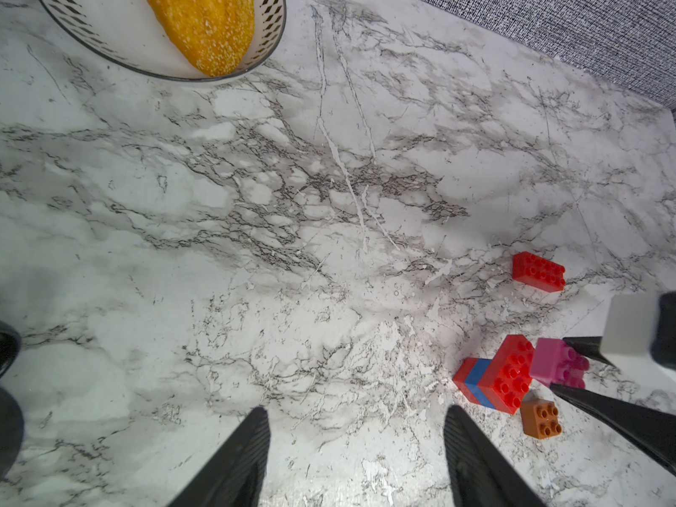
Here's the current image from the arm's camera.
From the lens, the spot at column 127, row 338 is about 22.8 cm away.
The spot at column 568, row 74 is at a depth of 47.3 cm.
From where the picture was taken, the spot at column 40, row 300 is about 22.0 cm away.
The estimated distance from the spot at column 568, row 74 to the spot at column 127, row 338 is 70.7 cm.
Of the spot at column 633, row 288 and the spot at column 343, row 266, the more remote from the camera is the spot at column 633, row 288.
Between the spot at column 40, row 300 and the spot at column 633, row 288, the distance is 69.1 cm.
